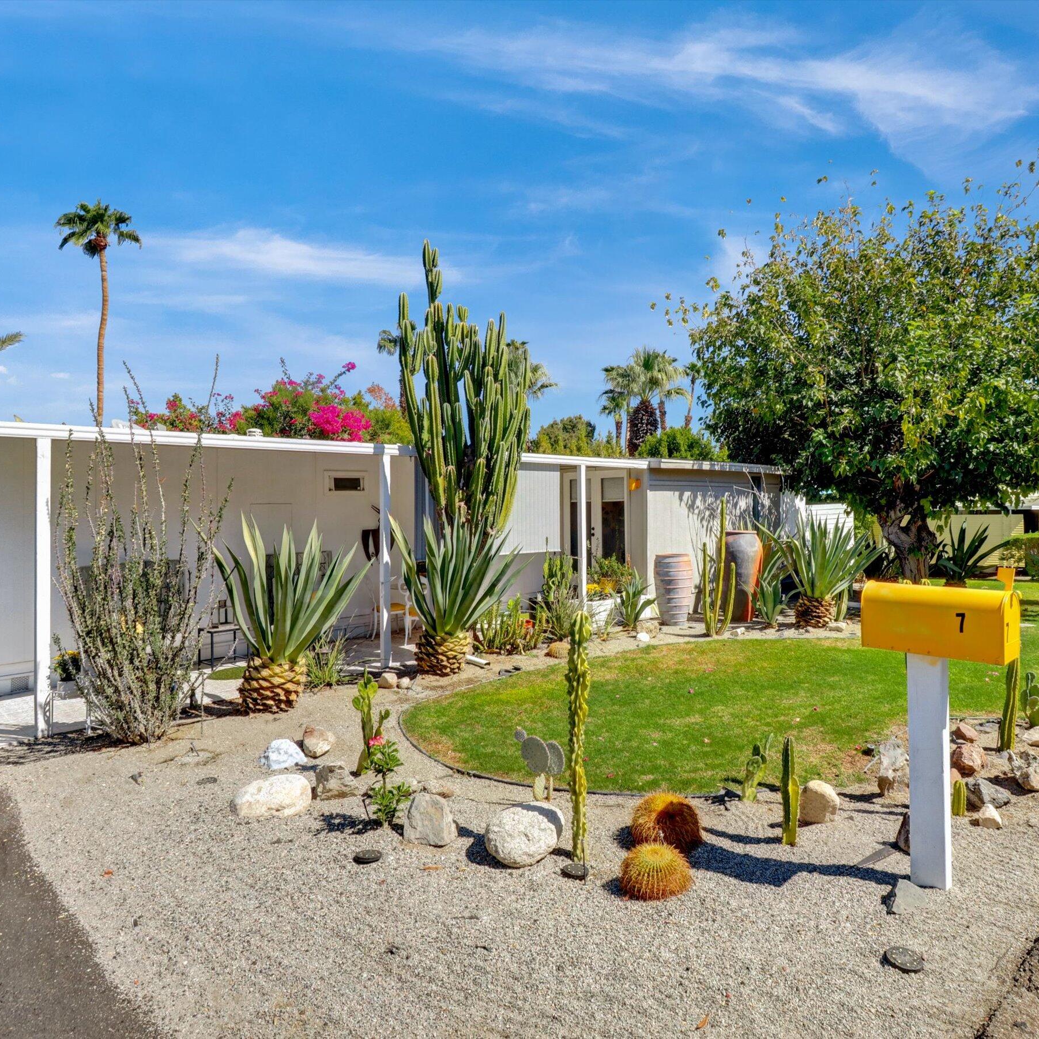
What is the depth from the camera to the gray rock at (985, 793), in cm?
424.6
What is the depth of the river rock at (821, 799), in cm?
409.8
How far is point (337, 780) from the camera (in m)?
4.57
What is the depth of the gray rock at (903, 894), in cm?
321.1
